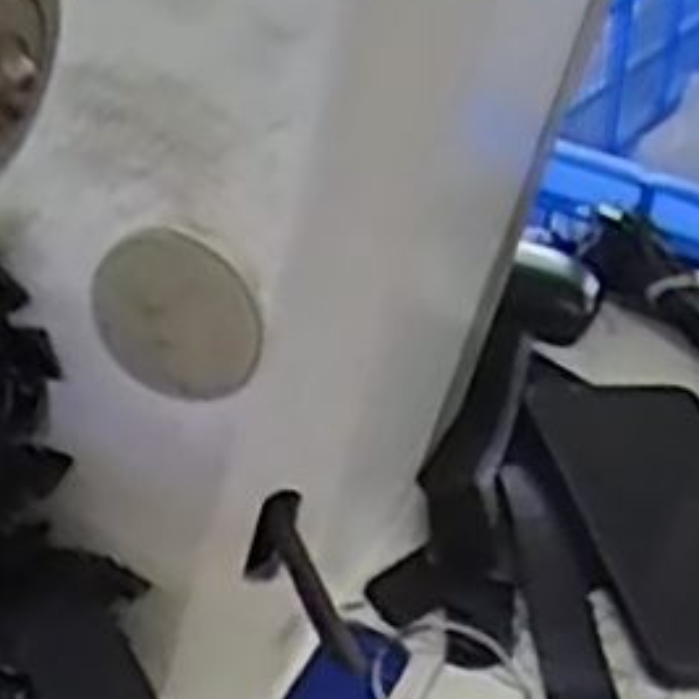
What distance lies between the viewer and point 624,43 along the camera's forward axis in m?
1.33

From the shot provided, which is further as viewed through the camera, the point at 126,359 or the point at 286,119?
the point at 126,359

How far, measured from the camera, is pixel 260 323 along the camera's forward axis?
1.227ft

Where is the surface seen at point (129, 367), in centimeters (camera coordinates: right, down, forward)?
(-5.7, 0.5, 39.3)

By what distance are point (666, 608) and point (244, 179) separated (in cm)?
24.8

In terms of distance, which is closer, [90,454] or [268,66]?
[268,66]

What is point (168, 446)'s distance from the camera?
1.328 ft

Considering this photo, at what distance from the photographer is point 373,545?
528mm

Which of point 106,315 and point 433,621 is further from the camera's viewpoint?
point 433,621

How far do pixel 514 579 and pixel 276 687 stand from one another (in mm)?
104

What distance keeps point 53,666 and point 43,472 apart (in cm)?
5.9

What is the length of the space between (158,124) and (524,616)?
0.24 m

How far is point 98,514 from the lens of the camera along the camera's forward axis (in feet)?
1.42

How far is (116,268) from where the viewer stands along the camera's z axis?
0.38 metres

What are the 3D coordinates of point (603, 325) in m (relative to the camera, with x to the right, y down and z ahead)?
(0.118, -0.011, 0.707)

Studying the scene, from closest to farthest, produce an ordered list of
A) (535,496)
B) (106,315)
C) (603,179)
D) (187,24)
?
(187,24), (106,315), (535,496), (603,179)

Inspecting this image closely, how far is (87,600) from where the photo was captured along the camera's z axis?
0.41 meters

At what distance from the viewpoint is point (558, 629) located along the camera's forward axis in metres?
0.52

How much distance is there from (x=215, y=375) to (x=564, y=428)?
0.878ft

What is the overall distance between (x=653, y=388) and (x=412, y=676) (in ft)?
0.71

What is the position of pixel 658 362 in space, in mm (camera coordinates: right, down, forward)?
(138, 6, 677)

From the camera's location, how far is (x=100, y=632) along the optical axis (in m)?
0.40

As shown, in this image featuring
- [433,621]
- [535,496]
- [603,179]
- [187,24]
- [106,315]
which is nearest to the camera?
[187,24]
